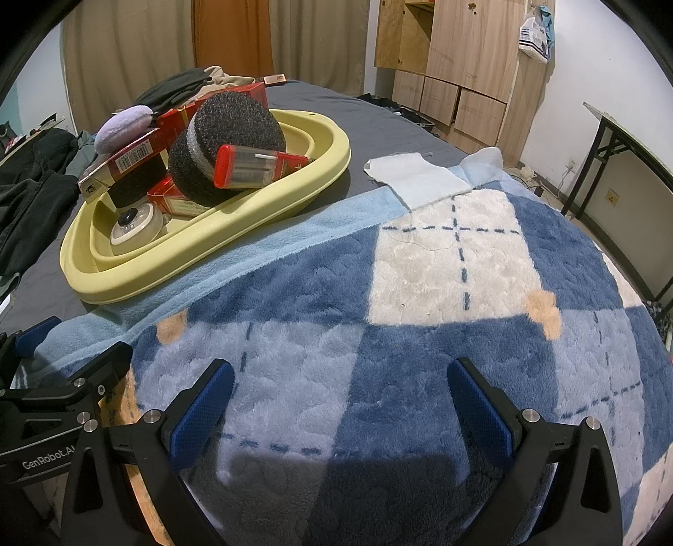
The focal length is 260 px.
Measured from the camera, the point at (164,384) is 95mm away.
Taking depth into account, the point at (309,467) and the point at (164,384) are 76mm apart.
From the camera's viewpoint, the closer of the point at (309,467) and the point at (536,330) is the point at (309,467).
